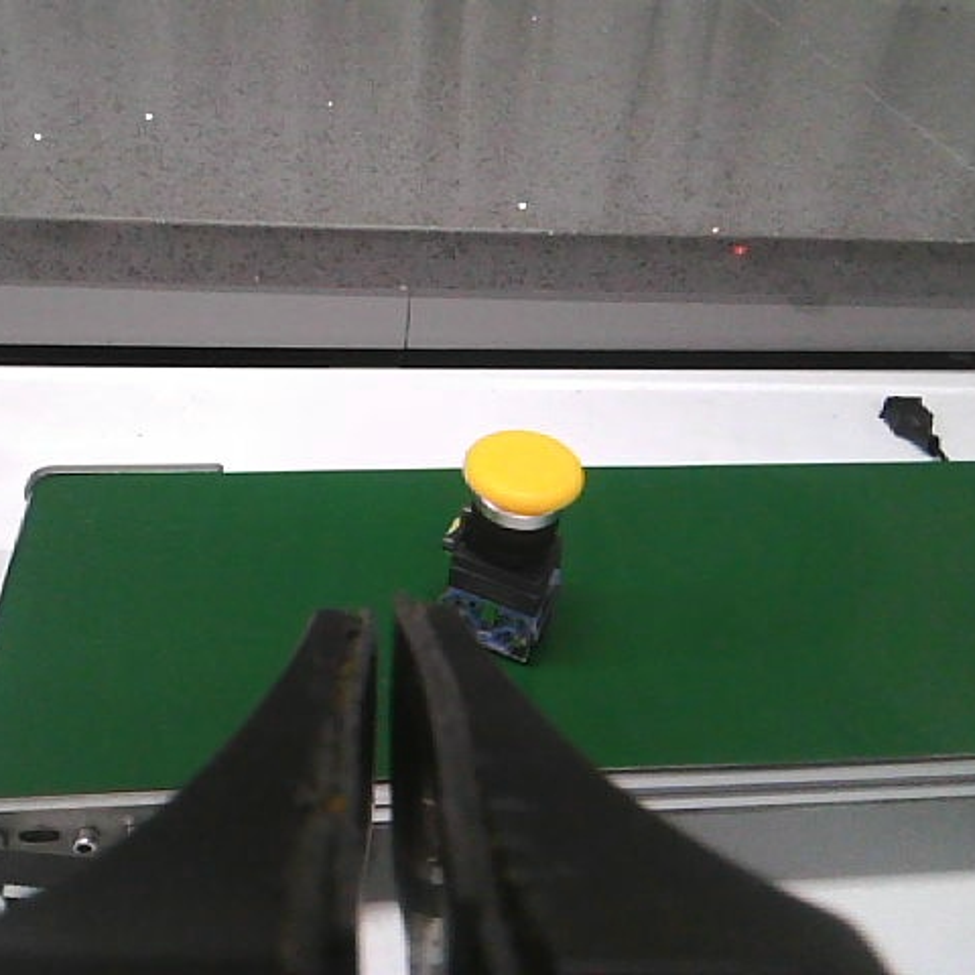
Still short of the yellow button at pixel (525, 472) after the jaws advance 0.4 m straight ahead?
No
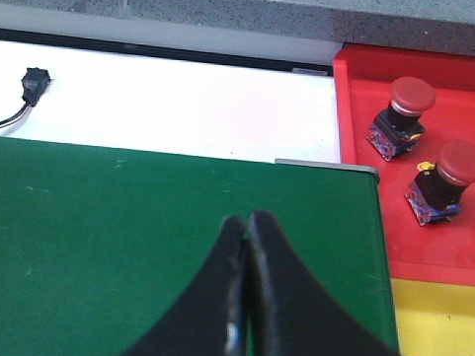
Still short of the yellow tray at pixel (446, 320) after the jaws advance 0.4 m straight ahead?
No
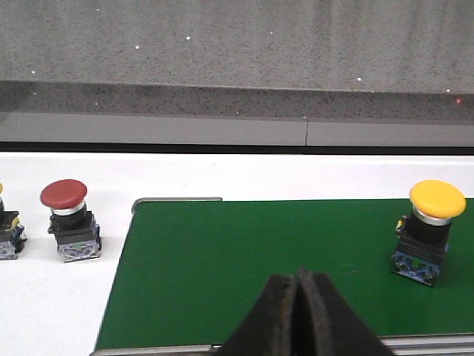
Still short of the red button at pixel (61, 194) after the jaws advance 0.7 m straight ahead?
No
